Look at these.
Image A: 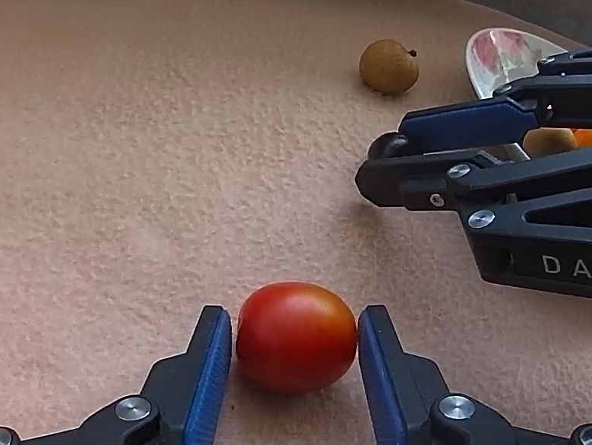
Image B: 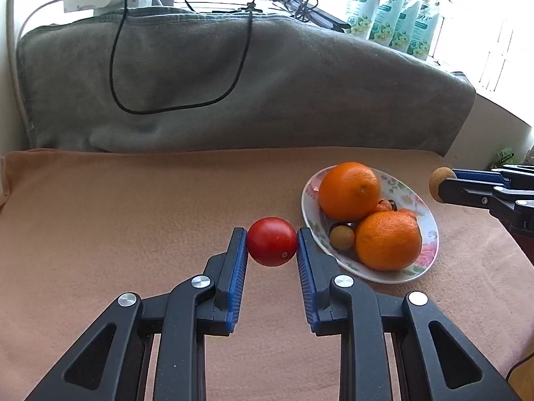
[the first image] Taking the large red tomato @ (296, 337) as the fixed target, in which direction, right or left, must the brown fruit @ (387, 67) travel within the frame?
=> Left
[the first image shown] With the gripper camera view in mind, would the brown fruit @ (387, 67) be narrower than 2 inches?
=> Yes
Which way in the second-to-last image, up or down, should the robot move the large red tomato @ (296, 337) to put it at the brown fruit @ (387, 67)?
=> Up
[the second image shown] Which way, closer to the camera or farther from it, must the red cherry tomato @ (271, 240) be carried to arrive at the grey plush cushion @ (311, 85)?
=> Farther
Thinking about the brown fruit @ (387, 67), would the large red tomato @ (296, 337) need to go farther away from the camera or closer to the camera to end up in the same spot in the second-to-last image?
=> Farther
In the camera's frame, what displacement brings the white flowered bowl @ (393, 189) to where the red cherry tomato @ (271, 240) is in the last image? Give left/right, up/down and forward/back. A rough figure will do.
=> 7 inches left, 0 inches down, 8 inches back
